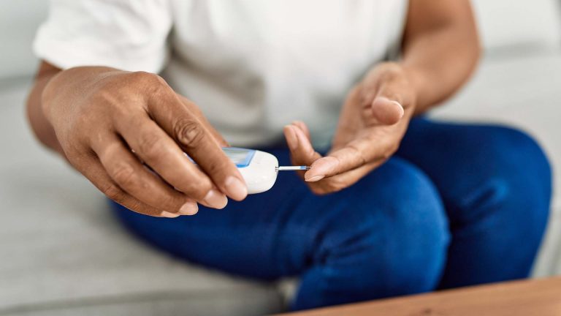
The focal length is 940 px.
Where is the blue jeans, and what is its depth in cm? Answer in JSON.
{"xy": [383, 221], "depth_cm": 77.4}
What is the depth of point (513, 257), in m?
0.86
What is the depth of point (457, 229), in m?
0.87
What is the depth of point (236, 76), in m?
0.85
